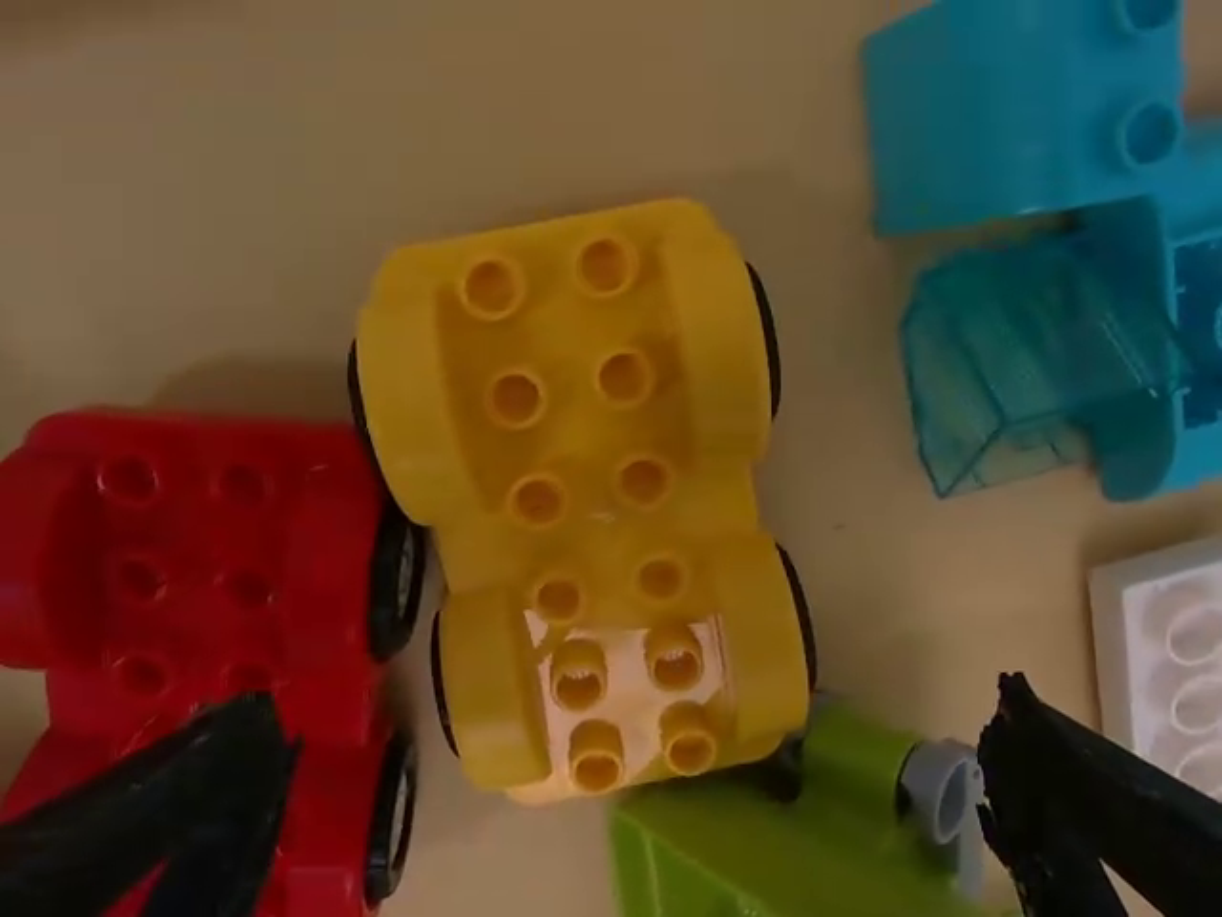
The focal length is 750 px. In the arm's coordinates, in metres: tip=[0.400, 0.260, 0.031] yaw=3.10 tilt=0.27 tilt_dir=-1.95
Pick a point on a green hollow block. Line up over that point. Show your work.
Green hollow block: at (711, 845)
Where the gripper would land: (615, 646)
Gap right in the picture ≈ 0.016 m
Gap up in the picture ≈ -0.037 m
Picture right, in the arm's axes = (cos(yaw), sin(yaw)) = (cos(3.10), sin(3.10)) = (-0.999, 0.042)
Picture up, in the arm's axes = (-sin(yaw), cos(yaw)) = (-0.042, -0.999)
Move = gap right * picture right + gap up * picture up = 0.016 * (-0.999, 0.042) + (-0.037) * (-0.042, -0.999) = (-0.014, 0.038) m
New position = tip + move = (0.400, 0.260) + (-0.014, 0.038) = (0.386, 0.298) m
Length of the move = sqrt((-0.014)^2 + 0.038^2) = 0.040 m
Already lined up (within 0.02 m)? 0.040 >= 0.02, so no
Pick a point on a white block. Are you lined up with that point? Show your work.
White block: at (1156, 602)
Where the gripper would land: (615, 646)
Gap right in the picture ≈ 0.107 m
Gap up in the picture ≈ -0.004 m
Picture right, in the arm's axes = (cos(yaw), sin(yaw)) = (cos(3.10), sin(3.10)) = (-0.999, 0.042)
Picture up, in the arm's axes = (-sin(yaw), cos(yaw)) = (-0.042, -0.999)
Move = gap right * picture right + gap up * picture up = 0.107 * (-0.999, 0.042) + (-0.004) * (-0.042, -0.999) = (-0.107, 0.008) m
New position = tip + move = (0.400, 0.260) + (-0.107, 0.008) = (0.293, 0.268) m
Length of the move = sqrt((-0.107)^2 + 0.008^2) = 0.107 m
Lined up (within 0.02 m)? 0.107 >= 0.02, so no
